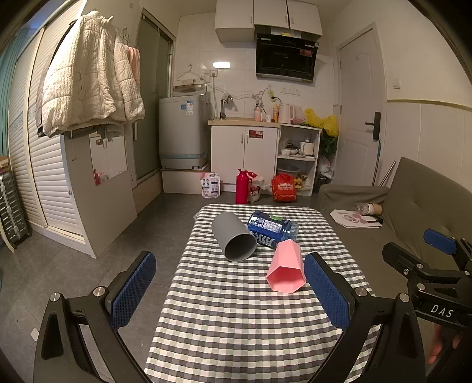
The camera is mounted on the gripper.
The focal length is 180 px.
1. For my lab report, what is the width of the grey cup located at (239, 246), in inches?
approx. 2.5in
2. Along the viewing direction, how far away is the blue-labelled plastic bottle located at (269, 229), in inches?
approx. 15.1in
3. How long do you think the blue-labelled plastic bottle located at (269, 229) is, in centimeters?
approx. 11.5cm
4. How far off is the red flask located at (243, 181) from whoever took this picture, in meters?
approx. 1.625m
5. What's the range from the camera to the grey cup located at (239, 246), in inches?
approx. 15.7in
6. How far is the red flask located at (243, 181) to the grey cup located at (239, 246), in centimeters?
approx. 126.2cm
